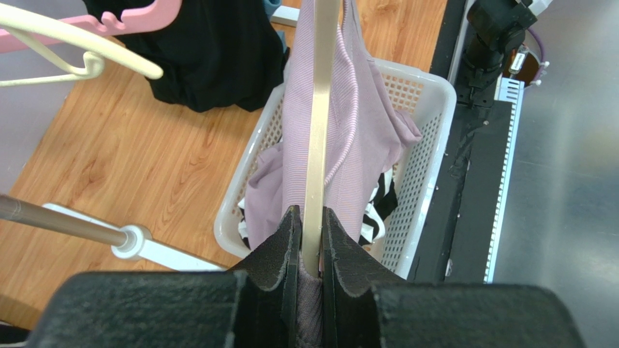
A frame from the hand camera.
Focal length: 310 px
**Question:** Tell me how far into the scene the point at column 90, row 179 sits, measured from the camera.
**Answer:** Somewhere near 0.594 meters.

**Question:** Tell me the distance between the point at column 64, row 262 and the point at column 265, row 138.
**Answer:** About 0.427 meters, straight-line.

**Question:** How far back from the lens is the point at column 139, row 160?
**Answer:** Roughly 0.596 meters.

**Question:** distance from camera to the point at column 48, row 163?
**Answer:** Its depth is about 0.614 meters.

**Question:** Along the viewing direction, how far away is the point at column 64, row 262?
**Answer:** Close to 0.548 meters.

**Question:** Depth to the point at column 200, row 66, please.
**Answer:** Maybe 0.490 meters.

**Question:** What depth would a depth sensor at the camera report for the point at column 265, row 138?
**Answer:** I'd say 0.484 meters.

